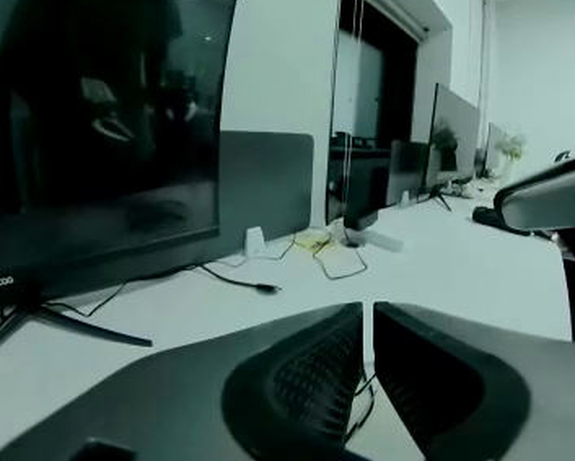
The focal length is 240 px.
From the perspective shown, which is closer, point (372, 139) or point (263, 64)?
point (263, 64)

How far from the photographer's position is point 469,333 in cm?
6.7

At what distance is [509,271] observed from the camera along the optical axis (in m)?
0.400

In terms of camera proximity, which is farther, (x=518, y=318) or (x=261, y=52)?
(x=261, y=52)

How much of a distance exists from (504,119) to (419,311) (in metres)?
2.877

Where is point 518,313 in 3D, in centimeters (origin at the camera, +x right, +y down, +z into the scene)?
(36.5, 16.1, 29.0)

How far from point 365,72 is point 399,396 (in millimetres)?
1454

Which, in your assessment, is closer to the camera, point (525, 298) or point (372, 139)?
point (525, 298)

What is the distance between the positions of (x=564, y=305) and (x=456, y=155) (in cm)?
83.7

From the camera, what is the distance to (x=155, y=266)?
0.455 m

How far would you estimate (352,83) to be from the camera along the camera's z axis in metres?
1.102

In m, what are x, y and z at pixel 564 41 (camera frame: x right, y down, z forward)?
(2.600, -1.819, 0.933)

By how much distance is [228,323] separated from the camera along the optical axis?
1.214ft

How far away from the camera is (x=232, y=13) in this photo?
269mm

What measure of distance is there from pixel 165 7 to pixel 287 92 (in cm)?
56.1

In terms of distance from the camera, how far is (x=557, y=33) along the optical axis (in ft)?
3.117

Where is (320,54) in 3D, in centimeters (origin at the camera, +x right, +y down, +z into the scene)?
(8.3, -62.4, 74.1)

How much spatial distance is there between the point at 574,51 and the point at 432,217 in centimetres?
273.9

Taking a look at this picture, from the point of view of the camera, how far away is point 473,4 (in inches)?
45.16

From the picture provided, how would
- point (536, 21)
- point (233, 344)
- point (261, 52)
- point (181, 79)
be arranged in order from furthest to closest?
point (536, 21) → point (261, 52) → point (181, 79) → point (233, 344)

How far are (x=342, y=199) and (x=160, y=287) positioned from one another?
3.038 ft

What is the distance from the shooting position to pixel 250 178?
1.615 ft

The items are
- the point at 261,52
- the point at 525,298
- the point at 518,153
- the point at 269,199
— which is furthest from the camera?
the point at 518,153
